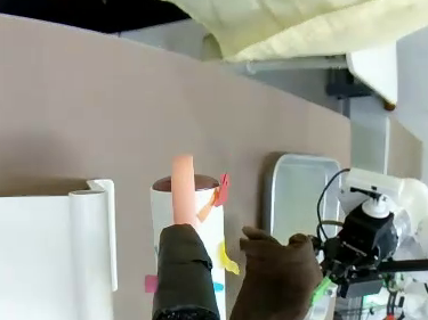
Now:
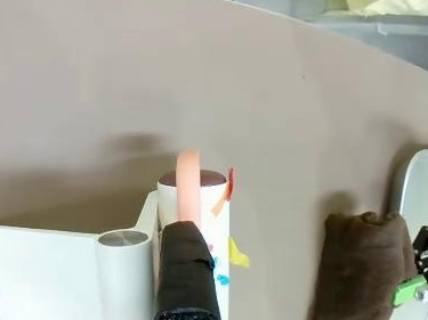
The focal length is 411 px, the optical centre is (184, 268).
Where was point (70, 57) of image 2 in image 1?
[30, 79]
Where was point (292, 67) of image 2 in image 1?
[179, 92]
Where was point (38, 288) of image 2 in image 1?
[15, 241]
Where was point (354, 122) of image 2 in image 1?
[228, 133]
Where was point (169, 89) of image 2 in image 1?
[95, 106]
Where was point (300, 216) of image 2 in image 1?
hidden
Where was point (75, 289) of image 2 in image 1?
[47, 235]
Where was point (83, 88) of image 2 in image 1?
[39, 102]
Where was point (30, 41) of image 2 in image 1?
[5, 66]
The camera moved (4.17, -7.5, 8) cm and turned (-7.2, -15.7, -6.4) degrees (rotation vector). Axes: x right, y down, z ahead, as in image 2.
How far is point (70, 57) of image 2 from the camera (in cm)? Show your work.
Match in image 1: (30, 79)
Lens distortion: too large to triangulate
Depth ≈ 20.8 cm
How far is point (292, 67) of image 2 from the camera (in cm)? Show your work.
Match in image 1: (179, 92)
Lens distortion: too large to triangulate
Depth ≈ 30.3 cm
